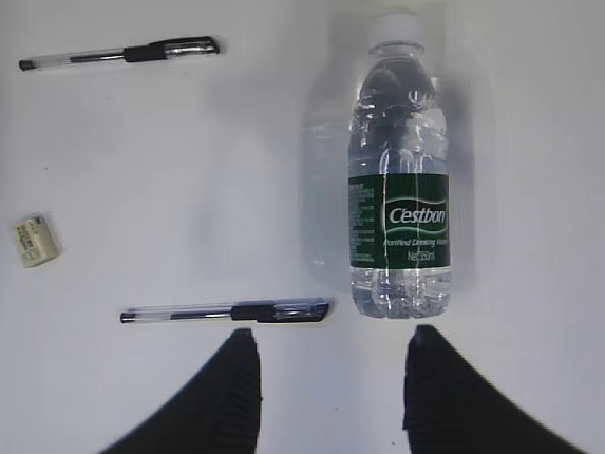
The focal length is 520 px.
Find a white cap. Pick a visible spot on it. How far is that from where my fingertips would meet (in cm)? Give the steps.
Where the fingertips would meet: at (328, 342), depth: about 12.1 cm
White cap: at (393, 26), depth: about 30.0 cm
Ahead = object depth - fingertip depth = 30.0 - 12.1 = 17.9 cm
Right of the fingertips: about 3.5 cm
Down from the fingertips: about -14.4 cm
Distance = sqrt(ahead^2 + right^2 + down^2) = sqrt(17.9^2 + 3.5^2 + (-14.4)^2) = 23.2 cm
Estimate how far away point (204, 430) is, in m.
0.077
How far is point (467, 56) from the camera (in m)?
0.333
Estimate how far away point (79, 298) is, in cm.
38.5
